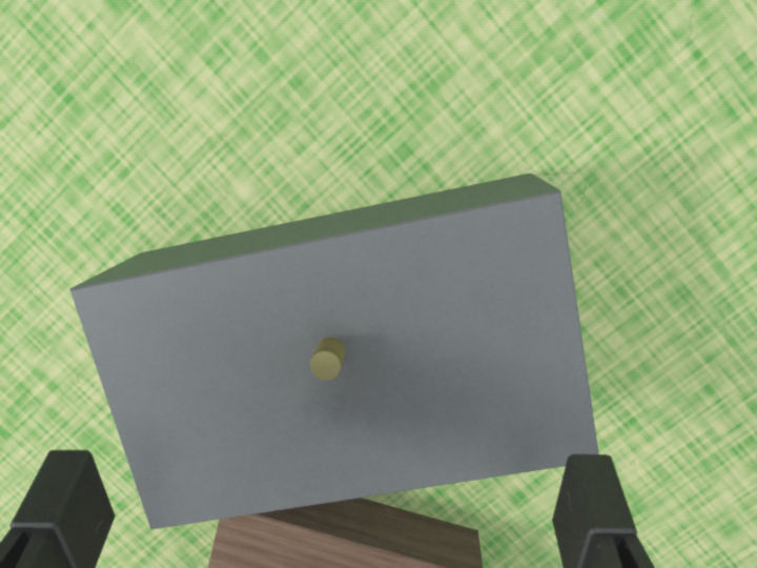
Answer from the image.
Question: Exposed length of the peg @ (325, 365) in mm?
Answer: 10

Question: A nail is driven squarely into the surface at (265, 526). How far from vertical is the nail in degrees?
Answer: 0

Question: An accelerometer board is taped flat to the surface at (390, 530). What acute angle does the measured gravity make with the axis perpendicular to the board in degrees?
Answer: 90

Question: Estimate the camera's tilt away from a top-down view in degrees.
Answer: 15

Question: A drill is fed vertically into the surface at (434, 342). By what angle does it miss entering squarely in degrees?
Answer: 0

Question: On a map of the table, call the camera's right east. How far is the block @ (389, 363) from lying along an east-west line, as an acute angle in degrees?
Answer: 12

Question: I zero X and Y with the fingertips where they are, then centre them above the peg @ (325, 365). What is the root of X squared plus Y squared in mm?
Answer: 14

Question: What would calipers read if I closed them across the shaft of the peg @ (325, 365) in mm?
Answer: 7

